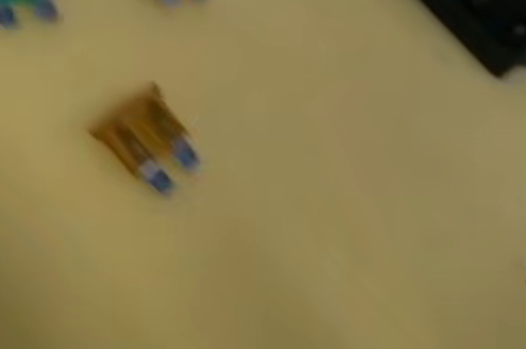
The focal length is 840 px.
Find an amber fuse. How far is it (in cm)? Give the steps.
Pixel: (139, 135)
Endpoints: (118, 102), (175, 171)
Span in pixels = √((175 - 118)² + (171 - 102)²) = 89 px
Actual span ≈ 1.8 cm
Distance from the camera = focal length × actual span / span in pixels = 840 × 1.8 / 89 = 17.0 cm
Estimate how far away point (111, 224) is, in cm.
15.7
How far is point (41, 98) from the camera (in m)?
0.161
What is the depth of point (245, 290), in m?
0.165
